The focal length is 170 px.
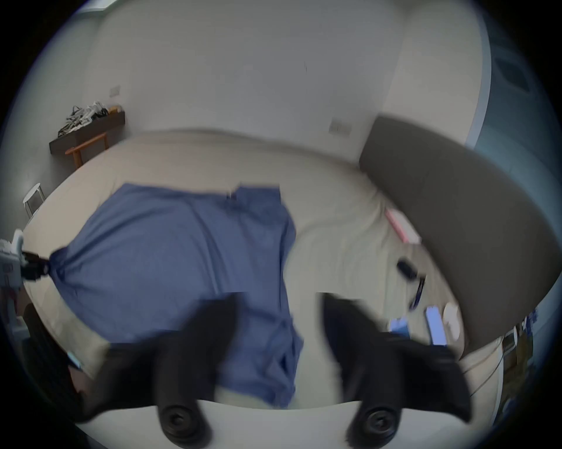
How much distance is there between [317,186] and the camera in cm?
71.4

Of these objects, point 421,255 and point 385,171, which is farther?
point 385,171

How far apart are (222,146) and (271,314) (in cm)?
93.0

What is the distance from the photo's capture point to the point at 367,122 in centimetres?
107.1

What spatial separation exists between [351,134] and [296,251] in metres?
1.228

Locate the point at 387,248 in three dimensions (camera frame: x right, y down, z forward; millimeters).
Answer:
(370, 84, 497)

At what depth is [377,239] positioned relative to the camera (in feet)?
1.716

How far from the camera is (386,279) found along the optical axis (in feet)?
1.297

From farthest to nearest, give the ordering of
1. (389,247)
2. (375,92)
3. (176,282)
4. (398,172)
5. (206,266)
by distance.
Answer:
1. (375,92)
2. (398,172)
3. (389,247)
4. (206,266)
5. (176,282)

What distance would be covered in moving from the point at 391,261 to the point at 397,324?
21.5 cm

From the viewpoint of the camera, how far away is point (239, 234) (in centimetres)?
41.8

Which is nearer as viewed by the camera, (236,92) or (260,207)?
(260,207)

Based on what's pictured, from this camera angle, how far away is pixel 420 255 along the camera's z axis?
50.6cm

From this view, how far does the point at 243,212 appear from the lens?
1.557 feet

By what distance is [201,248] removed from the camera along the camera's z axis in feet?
1.181

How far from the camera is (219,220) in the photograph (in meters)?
0.441

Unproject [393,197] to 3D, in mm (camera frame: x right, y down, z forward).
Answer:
(662, -163, 824)

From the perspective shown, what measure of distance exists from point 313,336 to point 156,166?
34.36 inches

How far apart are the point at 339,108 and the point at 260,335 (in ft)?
4.679

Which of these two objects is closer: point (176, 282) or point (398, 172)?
point (176, 282)

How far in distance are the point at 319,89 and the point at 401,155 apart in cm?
74.6

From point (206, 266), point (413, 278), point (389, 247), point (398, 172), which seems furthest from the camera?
point (398, 172)

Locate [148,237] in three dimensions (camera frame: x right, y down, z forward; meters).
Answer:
(-0.345, 0.032, 0.340)
